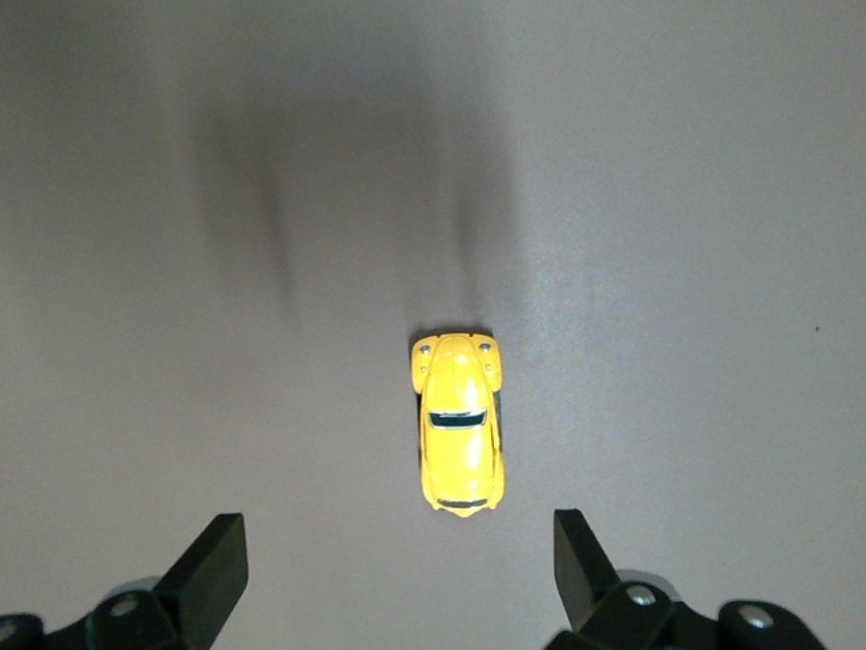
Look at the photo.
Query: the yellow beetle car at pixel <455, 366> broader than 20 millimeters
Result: Yes
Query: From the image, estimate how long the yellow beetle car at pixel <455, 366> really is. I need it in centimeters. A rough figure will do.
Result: Roughly 9 centimeters.
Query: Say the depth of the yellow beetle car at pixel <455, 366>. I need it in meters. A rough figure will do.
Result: Its depth is about 0.25 meters.
